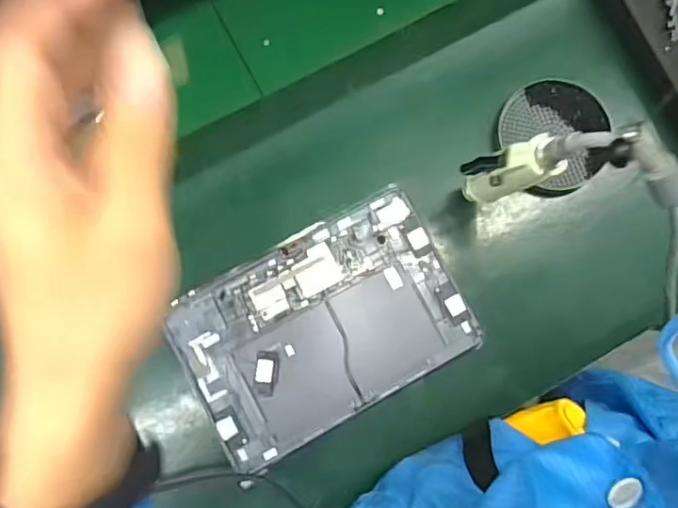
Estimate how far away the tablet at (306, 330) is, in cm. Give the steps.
Edge pixels: (197, 395), (441, 260)
Physical span ~ 25.9 cm
Apparent span = sqrt((441 - 197)**2 + (395 - 260)**2) = 279 px
Focal length ~ 600 px
Depth = focal length * physical span / apparent span = 600 * 25.9 / 279 = 55.7 cm
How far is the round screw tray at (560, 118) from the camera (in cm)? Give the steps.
Edge pixels: (549, 79), (549, 198)
Physical span ~ 12.0 cm
Apparent span = 198 - 79 = 119 px
Depth = focal length * physical span / apparent span = 600 * 12.0 / 119 = 60.5 cm
